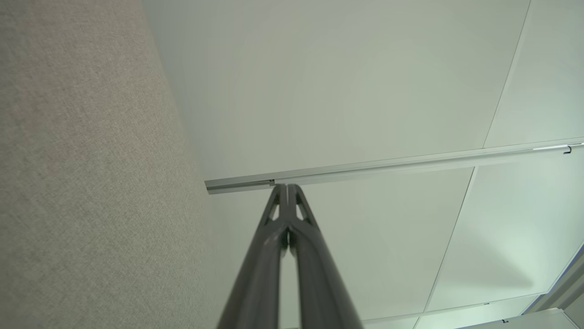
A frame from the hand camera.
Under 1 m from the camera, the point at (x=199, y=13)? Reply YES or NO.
YES
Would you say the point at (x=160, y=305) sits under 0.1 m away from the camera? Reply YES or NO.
NO
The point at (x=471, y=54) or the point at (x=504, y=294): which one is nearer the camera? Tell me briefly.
The point at (x=471, y=54), it seems.
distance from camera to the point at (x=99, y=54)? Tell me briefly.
Around 0.204 m.
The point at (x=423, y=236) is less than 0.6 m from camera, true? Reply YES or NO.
NO
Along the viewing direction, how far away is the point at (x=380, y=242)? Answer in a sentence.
The camera is 0.990 m from the point at (x=380, y=242).
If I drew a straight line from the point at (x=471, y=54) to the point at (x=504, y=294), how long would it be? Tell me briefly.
Looks like 1.535 m.
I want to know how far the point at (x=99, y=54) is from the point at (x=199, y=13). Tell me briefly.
0.432 m or so.
